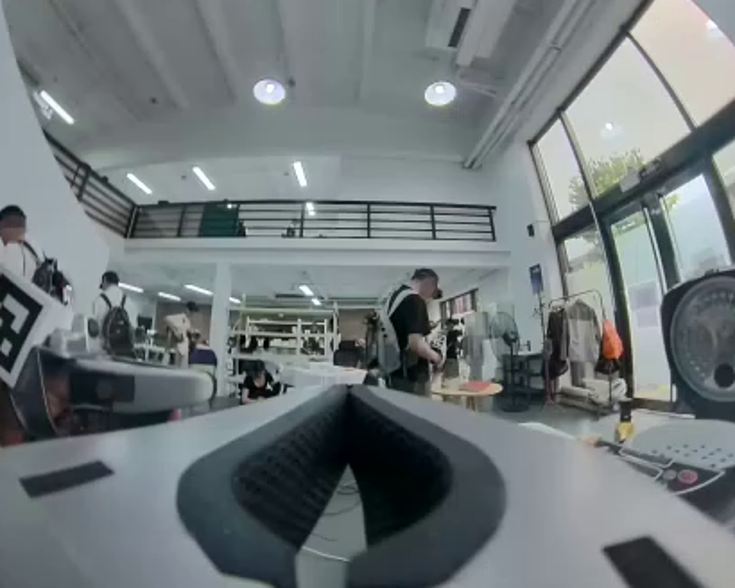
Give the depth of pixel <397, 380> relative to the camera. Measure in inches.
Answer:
Approximately 67.6 in.
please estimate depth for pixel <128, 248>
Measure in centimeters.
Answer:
Approximately 401.0 cm.
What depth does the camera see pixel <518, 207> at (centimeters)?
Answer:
Approximately 437.2 cm.
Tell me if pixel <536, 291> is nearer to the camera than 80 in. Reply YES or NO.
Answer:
NO.
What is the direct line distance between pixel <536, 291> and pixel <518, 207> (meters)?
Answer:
Approximately 1.547 m.
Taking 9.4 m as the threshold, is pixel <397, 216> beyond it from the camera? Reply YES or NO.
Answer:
NO.
